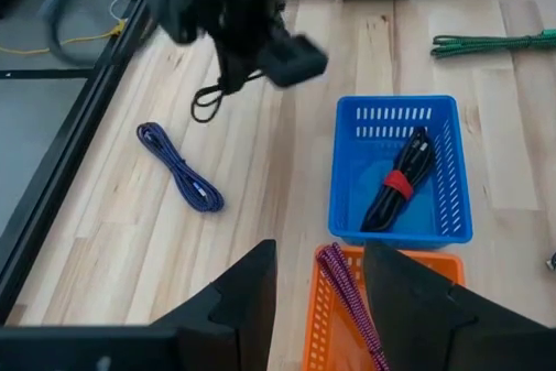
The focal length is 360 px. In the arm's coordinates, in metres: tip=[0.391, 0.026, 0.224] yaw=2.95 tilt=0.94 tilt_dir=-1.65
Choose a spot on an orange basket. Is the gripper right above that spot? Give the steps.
Orange basket: pixel (337, 363)
Where the gripper would land: (344, 366)
Gap right in the image ≈ -0.005 m
Gap up in the image ≈ 0.002 m
Image right, in the arm's axes = (cos(yaw), sin(yaw)) = (cos(2.95), sin(2.95)) = (-0.982, 0.190)
Image up, in the arm's axes = (-sin(yaw), cos(yaw)) = (-0.190, -0.982)
Move = gap right × image right + gap up × image up = -0.005 × (-0.982, 0.190) + 0.002 × (-0.190, -0.982) = (0.005, -0.003) m
New position = tip + move = (0.391, 0.026) + (0.005, -0.003) = (0.396, 0.023) m
Distance to move = √(0.005² + (-0.003)²) = 0.006 m
Lined up (within 0.02 m)? 0.006 < 0.02, so yes
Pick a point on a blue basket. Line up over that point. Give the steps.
Blue basket: pixel (379, 120)
Where the gripper would land: (344, 366)
Gap right in the image ≈ 0.057 m
Gap up in the image ≈ 0.232 m
Image right, in the arm's axes = (cos(yaw), sin(yaw)) = (cos(2.95), sin(2.95)) = (-0.982, 0.190)
Image up, in the arm's axes = (-sin(yaw), cos(yaw)) = (-0.190, -0.982)
Move = gap right × image right + gap up × image up = 0.057 × (-0.982, 0.190) + 0.232 × (-0.190, -0.982) = (-0.100, -0.217) m
New position = tip + move = (0.391, 0.026) + (-0.100, -0.217) = (0.291, -0.191) m
Distance to move = √((-0.100)² + (-0.217)²) = 0.239 m
Lined up already (within 0.02 m)? 0.239 ≥ 0.02, so no
